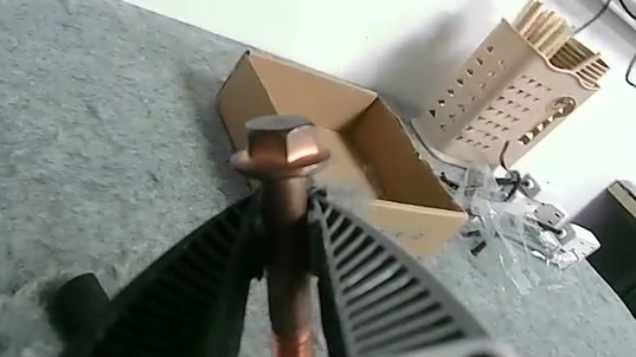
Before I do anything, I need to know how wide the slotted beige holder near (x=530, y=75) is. 20.9cm.
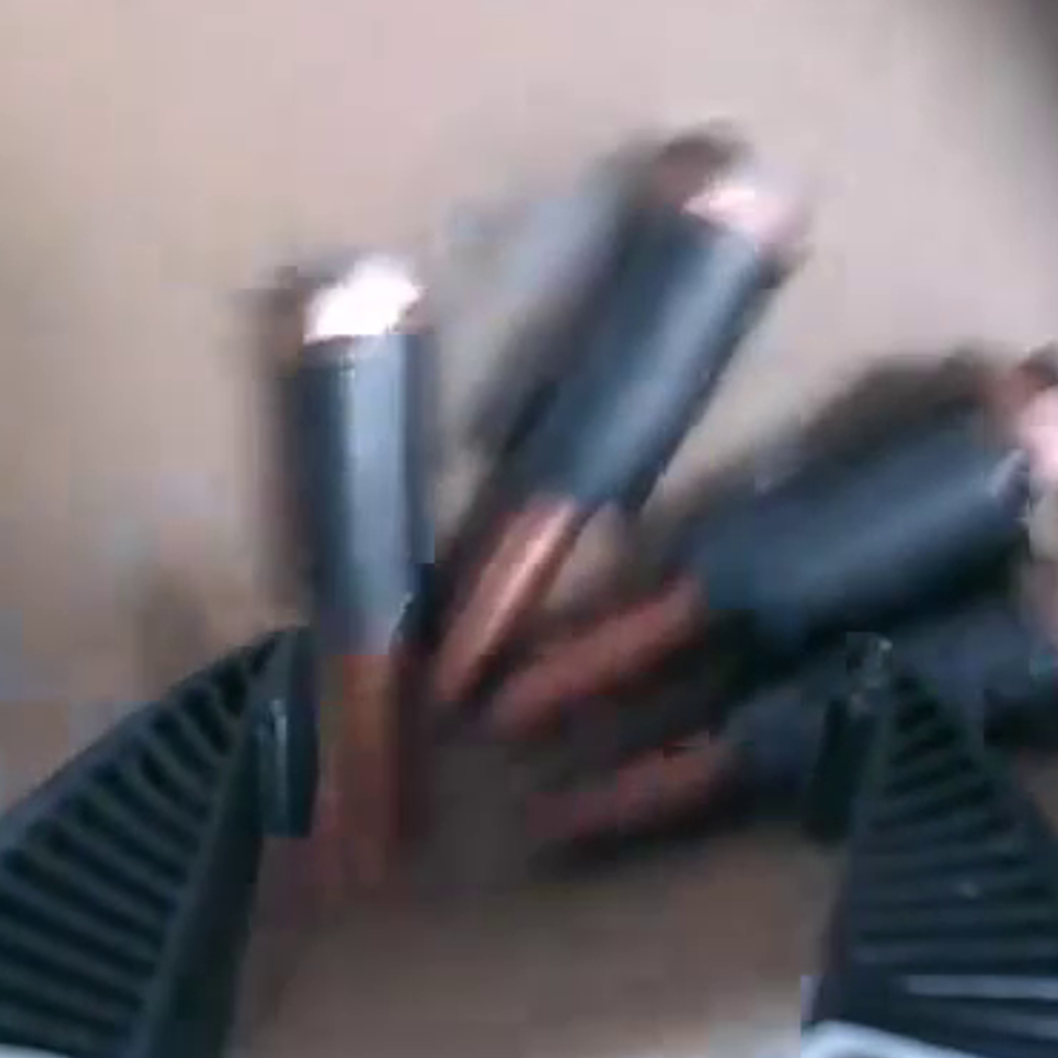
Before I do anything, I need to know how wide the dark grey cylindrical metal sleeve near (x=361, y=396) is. 1.6cm.
